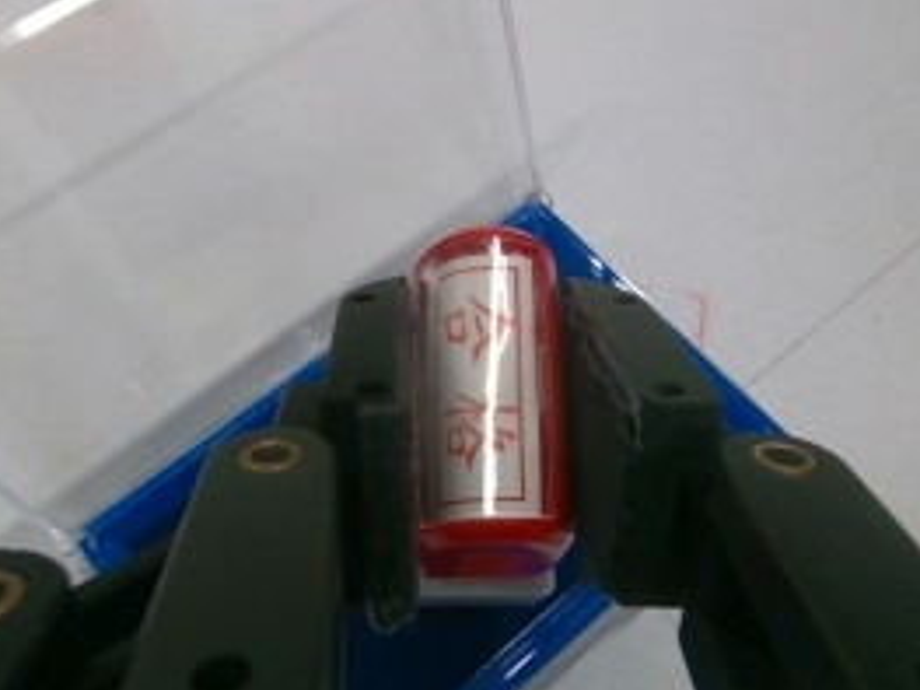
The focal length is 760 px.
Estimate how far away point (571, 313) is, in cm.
10.7
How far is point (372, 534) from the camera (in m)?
0.086
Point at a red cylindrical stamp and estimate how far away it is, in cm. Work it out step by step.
Location: (487, 302)
Endpoints: (480, 228), (497, 575)
Apparent size = √((497 - 480)² + (575 - 228)²) = 347 px
Actual size ≈ 4.8 cm
Distance from the camera = focal length · actual size / apparent size = 760 · 4.8 / 347 = 10.5 cm
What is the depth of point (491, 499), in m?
0.098
